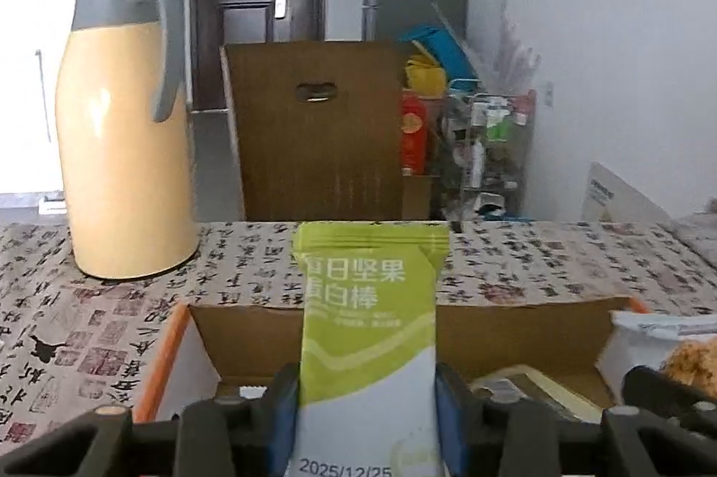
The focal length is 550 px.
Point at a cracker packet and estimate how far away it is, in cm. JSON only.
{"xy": [365, 464], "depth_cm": 11.9}
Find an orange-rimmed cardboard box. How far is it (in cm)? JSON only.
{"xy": [214, 348], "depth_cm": 36.5}
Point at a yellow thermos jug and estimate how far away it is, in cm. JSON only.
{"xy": [124, 140], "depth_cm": 46.1}
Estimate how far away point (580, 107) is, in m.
1.625
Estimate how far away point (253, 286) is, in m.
0.514
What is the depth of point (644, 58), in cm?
123.7
